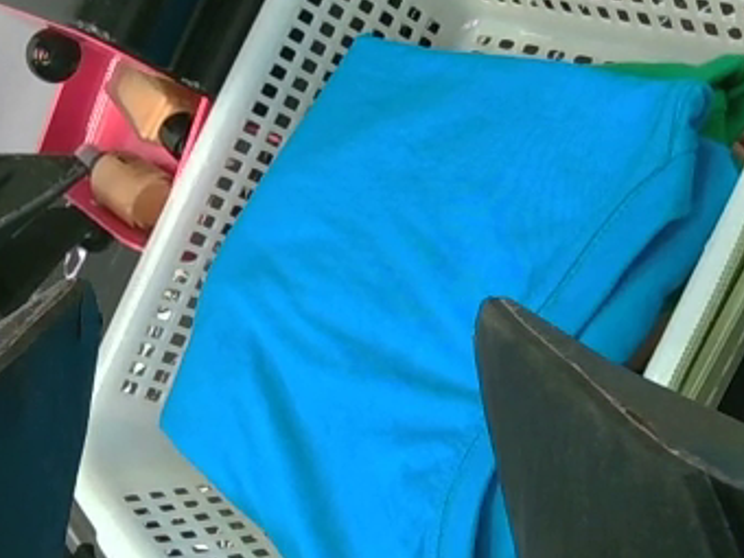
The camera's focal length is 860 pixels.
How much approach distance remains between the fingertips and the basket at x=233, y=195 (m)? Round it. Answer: The basket at x=233, y=195: 0.20 metres.
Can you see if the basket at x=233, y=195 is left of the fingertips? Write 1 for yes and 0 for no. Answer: 1
